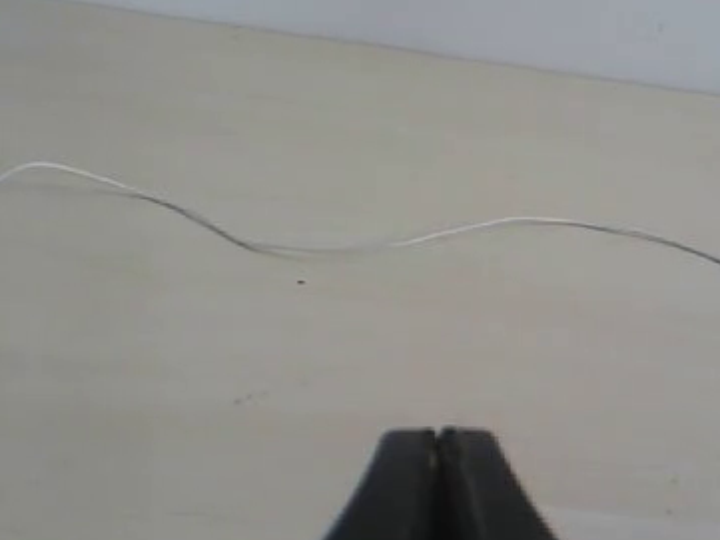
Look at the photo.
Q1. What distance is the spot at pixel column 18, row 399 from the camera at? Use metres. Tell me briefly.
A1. 0.371 m.

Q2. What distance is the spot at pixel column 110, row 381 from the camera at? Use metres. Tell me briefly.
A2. 0.383 m.

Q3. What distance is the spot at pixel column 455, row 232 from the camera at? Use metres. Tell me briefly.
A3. 0.498 m.

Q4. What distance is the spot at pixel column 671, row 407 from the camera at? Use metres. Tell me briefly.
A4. 0.409 m.

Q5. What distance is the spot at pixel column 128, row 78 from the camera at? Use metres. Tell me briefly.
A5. 0.588 m.

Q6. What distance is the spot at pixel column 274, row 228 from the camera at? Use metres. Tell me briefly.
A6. 0.480 m.

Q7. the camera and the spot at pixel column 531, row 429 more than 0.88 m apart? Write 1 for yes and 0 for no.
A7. 0

